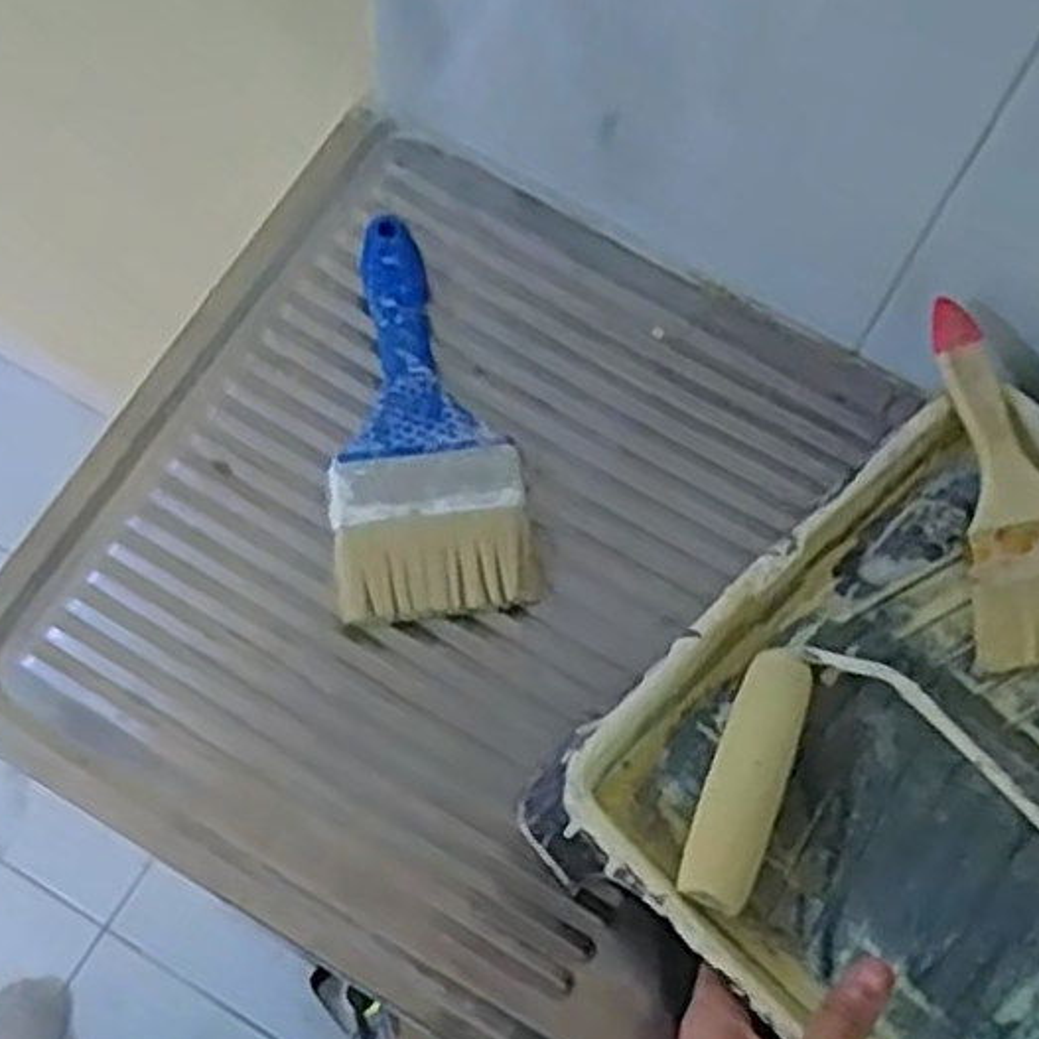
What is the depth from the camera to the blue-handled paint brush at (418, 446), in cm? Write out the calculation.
Edges: (390, 214), (441, 617)
Actual span parallel to the image plane ≈ 20.5 cm
Span in the image = √((441 - 390)² + (617 - 214)²) = 406 px
Focal length ≈ 1320 px
Distance from the camera = focal length · actual span / span in the image = 1320 · 20.5 / 406 = 66.7 cm
